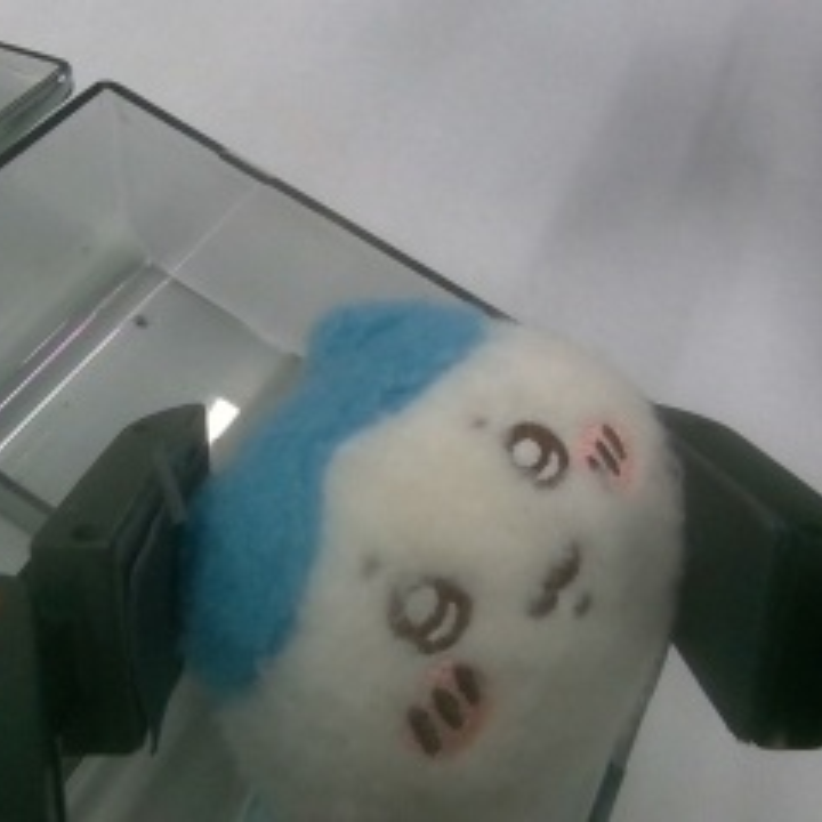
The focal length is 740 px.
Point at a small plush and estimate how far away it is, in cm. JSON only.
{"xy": [433, 546], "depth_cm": 6.3}
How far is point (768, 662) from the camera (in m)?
0.063
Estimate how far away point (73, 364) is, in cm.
14.8
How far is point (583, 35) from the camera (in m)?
0.232
